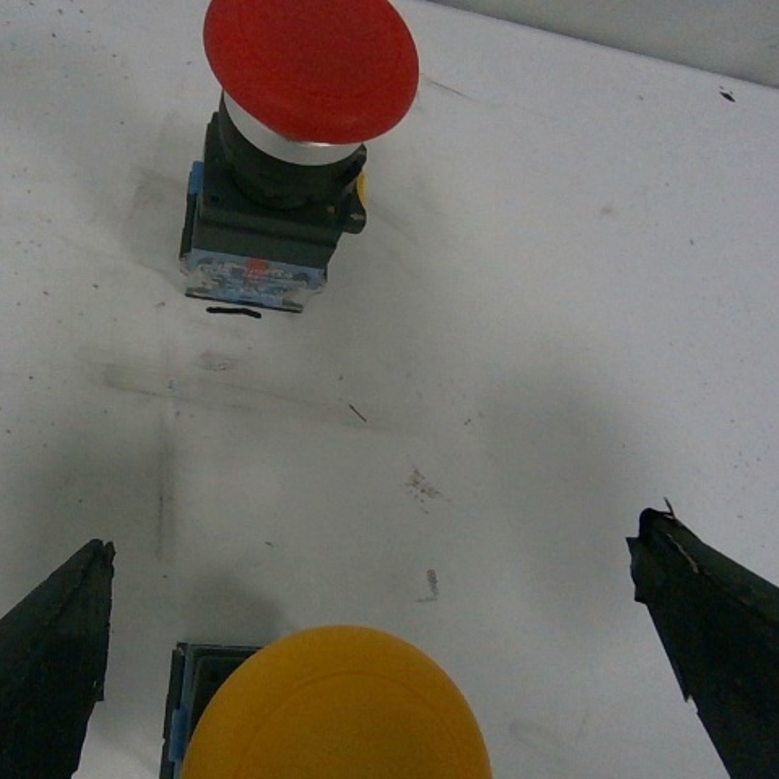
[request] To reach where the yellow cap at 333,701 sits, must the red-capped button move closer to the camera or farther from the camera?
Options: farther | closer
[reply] closer
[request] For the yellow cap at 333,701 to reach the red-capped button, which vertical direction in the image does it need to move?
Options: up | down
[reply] up
